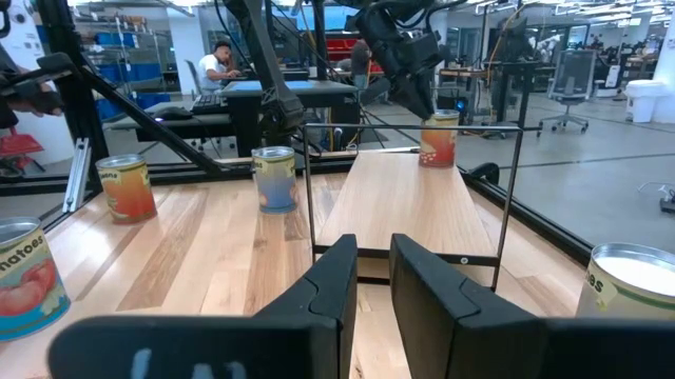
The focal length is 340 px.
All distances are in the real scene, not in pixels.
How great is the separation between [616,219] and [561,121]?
2.587 meters

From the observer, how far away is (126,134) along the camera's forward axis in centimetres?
108.7

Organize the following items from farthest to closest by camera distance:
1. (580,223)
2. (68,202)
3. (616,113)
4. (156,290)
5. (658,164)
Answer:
(616,113) → (658,164) → (580,223) → (68,202) → (156,290)

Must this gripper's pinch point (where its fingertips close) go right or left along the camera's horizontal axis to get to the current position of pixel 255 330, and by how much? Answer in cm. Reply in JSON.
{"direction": "left", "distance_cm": 1.9}

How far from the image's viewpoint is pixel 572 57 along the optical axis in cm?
429.6

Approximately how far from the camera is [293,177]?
0.587 metres

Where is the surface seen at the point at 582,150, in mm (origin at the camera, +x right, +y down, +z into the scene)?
(2657, -449, 3757)

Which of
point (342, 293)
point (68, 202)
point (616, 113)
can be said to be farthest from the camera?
point (616, 113)

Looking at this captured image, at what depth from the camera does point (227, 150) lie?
1.206 m

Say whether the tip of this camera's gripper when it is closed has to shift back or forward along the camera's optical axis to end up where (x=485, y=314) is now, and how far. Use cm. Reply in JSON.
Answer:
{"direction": "back", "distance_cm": 5.0}

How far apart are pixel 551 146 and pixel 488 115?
853mm

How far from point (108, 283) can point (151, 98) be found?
4760 millimetres

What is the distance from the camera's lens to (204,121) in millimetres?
1100

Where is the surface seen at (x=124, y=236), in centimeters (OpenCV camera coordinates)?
(-33.4, 7.0, 51.4)

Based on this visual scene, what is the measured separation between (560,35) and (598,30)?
1.720 feet

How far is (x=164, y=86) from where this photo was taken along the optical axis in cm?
442.4

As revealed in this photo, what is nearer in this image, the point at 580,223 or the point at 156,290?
the point at 156,290

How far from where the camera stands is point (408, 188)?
0.557 metres

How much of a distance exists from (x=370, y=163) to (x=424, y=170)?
10.8cm

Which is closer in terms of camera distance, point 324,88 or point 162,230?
point 162,230

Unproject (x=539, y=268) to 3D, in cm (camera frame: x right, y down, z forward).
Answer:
(24.1, 9.7, 41.6)

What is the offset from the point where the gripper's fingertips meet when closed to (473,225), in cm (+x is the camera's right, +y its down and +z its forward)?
(15.4, 2.7, 32.4)

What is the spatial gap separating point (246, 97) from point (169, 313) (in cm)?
86.8

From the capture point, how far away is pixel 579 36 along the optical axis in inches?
171.34

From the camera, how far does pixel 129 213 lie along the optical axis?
54.6 centimetres

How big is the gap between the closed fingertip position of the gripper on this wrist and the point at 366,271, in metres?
0.299

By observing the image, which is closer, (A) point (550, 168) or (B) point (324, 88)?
(B) point (324, 88)
